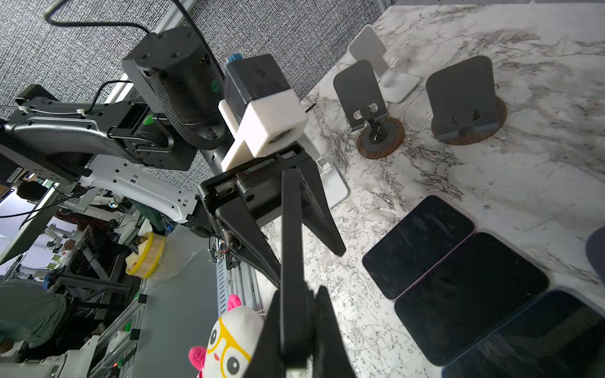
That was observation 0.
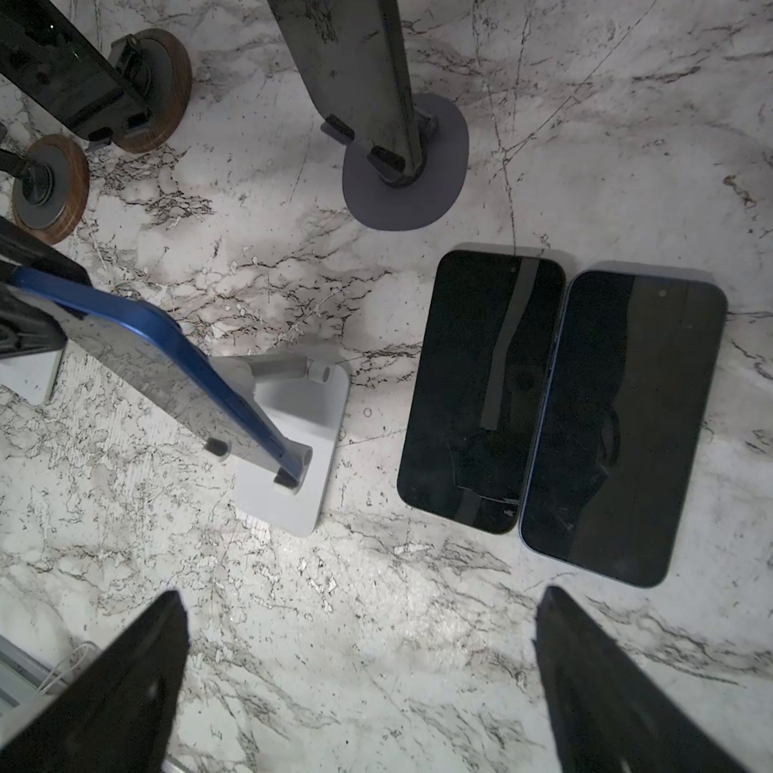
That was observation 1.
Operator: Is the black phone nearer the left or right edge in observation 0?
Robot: right
